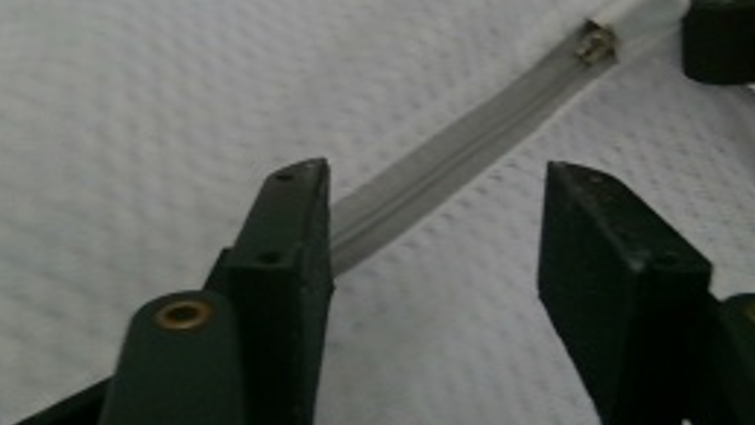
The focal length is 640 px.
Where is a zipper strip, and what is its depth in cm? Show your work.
Location: (376, 212)
Opposite edges: (485, 99), (517, 142)
Span in pixels = sqrt((517 - 485)**2 + (142 - 99)**2) = 54 px
Actual span ~ 1.5 cm
Distance from the camera = focal length * actual span / span in pixels = 640 * 1.5 / 54 = 17.8 cm
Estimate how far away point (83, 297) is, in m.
0.134
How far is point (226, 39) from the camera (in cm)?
18.7
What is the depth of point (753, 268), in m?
0.179
